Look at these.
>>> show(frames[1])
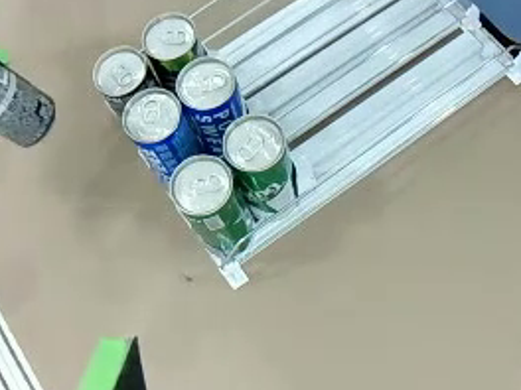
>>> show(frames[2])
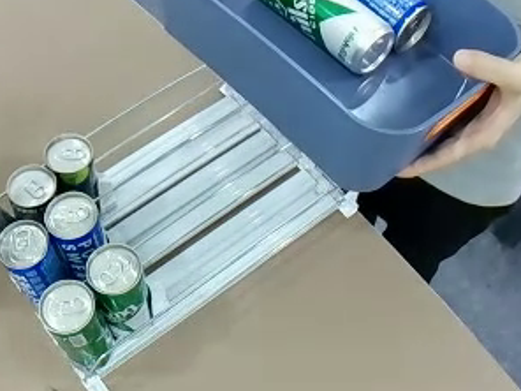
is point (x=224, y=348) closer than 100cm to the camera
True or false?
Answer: true
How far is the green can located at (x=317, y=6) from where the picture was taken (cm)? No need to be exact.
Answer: 54
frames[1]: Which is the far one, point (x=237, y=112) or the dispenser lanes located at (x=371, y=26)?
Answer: dispenser lanes located at (x=371, y=26)
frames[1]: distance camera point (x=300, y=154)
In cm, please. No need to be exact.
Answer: 71
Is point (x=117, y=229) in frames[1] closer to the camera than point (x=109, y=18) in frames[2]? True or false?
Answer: true
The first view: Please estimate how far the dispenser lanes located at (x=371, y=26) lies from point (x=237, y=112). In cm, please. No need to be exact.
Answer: 22
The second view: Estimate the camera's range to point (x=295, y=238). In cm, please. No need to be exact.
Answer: 74
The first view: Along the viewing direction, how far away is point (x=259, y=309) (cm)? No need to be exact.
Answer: 67
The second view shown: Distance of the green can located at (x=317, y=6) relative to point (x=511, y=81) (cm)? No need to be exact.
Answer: 18
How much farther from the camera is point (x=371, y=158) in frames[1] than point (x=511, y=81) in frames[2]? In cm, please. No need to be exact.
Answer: 25
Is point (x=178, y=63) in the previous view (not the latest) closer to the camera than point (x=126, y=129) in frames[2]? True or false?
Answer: true
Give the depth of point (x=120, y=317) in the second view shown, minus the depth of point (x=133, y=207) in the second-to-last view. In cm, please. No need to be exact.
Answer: -12
